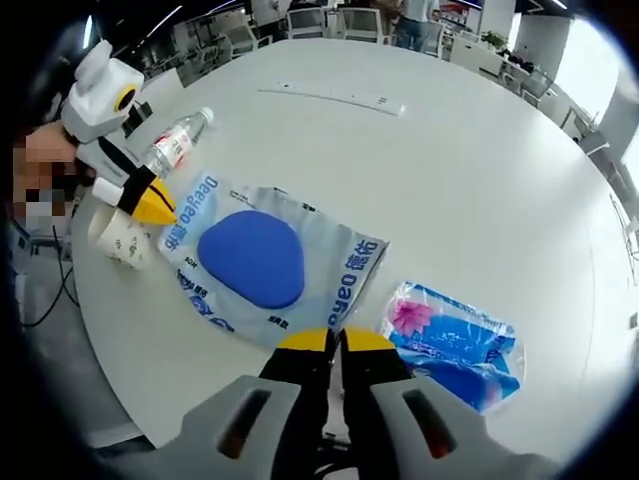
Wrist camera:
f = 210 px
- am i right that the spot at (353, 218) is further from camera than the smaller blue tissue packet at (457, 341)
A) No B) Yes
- B
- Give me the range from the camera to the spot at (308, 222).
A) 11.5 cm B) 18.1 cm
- B
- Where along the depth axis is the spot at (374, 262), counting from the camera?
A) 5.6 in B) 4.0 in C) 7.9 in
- A
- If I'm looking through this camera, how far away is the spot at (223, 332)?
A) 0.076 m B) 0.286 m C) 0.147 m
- C
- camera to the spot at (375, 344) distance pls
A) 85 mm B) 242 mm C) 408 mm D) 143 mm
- A
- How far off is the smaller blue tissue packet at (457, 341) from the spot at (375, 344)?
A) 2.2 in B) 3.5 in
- B
